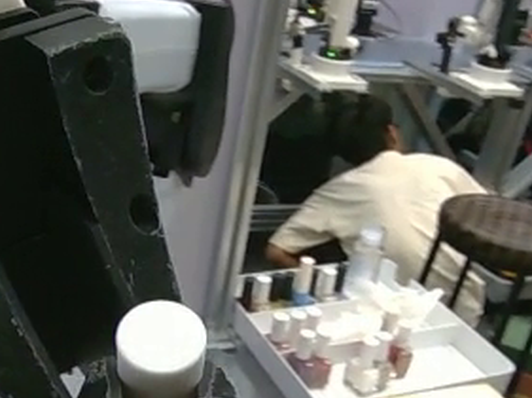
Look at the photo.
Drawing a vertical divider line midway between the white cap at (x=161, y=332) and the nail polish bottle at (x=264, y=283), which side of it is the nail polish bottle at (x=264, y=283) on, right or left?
right
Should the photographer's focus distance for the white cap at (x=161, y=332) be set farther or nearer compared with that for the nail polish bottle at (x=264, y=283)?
nearer
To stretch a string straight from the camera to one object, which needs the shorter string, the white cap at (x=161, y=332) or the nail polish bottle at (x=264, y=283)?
the white cap
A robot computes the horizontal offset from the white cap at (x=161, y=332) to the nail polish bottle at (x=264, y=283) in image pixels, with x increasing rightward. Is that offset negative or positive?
positive
